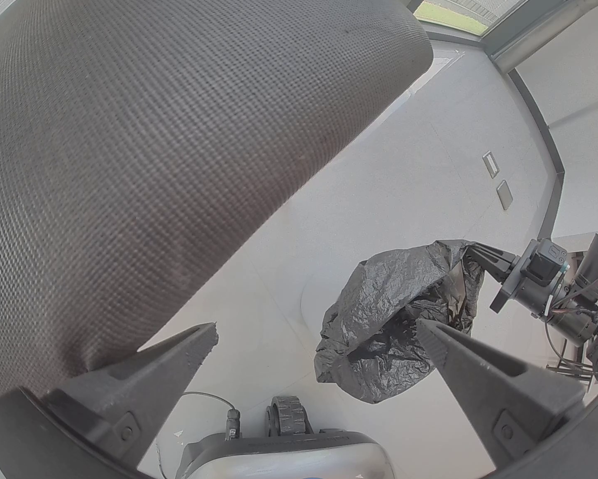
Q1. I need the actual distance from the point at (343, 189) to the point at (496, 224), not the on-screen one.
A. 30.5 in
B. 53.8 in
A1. A

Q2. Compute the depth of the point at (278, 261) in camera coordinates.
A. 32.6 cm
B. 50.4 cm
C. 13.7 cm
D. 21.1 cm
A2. B

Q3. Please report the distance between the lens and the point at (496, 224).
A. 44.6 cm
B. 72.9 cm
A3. B

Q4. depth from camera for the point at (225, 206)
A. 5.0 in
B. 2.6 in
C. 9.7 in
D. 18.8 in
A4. B

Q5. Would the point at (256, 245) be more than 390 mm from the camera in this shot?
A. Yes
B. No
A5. A

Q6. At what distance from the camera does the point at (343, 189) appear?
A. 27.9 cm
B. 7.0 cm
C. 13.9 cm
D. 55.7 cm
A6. D

